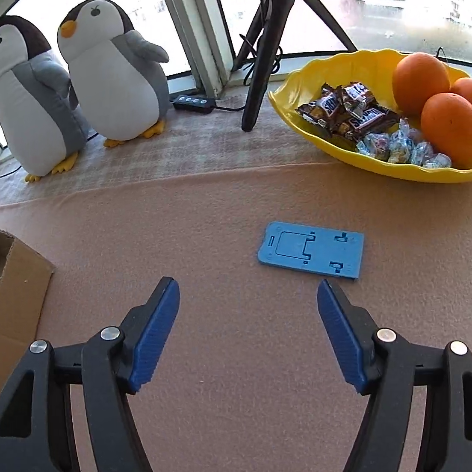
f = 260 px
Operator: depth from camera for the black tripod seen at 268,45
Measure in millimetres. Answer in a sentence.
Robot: The image puts the black tripod seen at 268,45 at a depth of 228 mm.
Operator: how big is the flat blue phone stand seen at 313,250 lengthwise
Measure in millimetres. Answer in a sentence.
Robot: The longest side of the flat blue phone stand seen at 313,250 is approximately 78 mm.
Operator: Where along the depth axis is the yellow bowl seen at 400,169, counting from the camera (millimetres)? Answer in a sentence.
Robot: Seen from the camera, the yellow bowl seen at 400,169 lies at a depth of 162 mm.
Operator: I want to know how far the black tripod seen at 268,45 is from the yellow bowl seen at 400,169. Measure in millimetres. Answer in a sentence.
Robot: A straight line from the black tripod seen at 268,45 to the yellow bowl seen at 400,169 would be 177 mm long.
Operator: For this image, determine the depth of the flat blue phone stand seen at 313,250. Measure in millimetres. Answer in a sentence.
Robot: From the viewpoint of this photo, the flat blue phone stand seen at 313,250 is 191 mm away.
